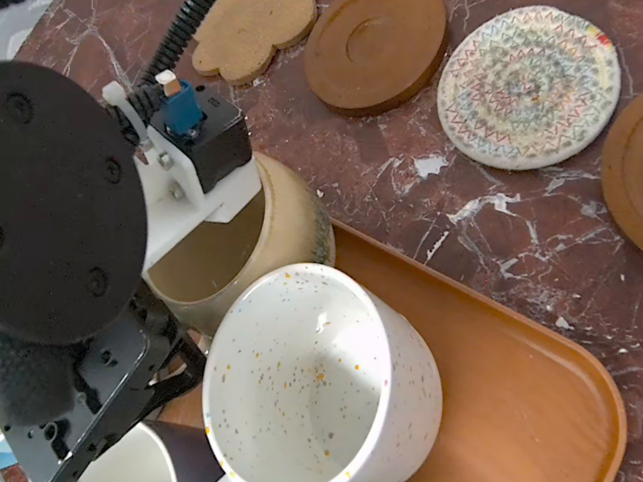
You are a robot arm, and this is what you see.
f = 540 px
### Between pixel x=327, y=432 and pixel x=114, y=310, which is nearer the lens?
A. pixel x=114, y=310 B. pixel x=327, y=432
A

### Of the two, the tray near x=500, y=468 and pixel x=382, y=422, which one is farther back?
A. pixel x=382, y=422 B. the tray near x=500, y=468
B

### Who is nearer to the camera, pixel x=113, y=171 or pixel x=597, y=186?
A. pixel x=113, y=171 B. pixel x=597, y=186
A

